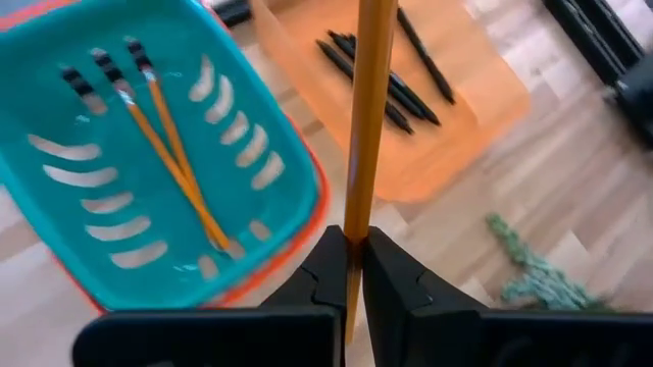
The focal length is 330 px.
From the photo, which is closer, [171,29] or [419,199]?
[171,29]

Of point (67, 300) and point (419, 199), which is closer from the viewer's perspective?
point (67, 300)

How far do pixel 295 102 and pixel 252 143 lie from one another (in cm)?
6.7

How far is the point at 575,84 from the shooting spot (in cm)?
45.3

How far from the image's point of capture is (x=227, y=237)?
12.01 inches

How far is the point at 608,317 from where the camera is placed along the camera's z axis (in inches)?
1.36

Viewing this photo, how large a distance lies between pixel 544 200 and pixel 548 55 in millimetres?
209

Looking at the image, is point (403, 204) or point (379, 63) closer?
point (379, 63)

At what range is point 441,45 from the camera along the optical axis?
0.408 m

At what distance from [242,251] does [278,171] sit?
0.081m

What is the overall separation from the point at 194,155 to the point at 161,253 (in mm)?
93

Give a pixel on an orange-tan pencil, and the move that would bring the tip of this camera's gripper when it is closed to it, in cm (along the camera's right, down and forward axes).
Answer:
[364, 121], offset (-0.1, -3.5, -3.0)

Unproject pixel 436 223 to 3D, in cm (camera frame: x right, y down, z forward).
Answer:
(11.7, 4.1, 36.0)

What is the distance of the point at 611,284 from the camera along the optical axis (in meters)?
0.396

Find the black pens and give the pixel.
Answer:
(393,75)

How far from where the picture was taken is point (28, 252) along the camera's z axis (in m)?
0.267

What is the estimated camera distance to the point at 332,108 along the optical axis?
0.336 metres

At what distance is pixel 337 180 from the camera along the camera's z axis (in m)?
0.344

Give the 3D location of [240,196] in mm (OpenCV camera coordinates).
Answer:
(-84, 9, 314)
